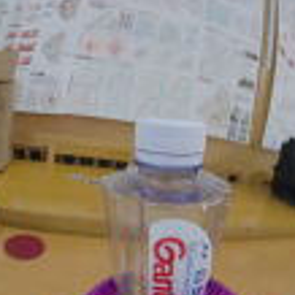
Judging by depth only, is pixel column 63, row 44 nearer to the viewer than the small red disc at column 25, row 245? Nope
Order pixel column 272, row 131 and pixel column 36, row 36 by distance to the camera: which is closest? Between pixel column 36, row 36 and pixel column 272, row 131, the nearer to the camera turns out to be pixel column 36, row 36.
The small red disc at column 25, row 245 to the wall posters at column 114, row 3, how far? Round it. The real-world distance between the small red disc at column 25, row 245 and the wall posters at column 114, row 3 is approximately 37 inches.
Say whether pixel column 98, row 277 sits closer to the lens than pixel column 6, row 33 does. Yep
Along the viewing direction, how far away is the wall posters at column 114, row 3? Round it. In camera coordinates, the wall posters at column 114, row 3 has a depth of 34 inches.
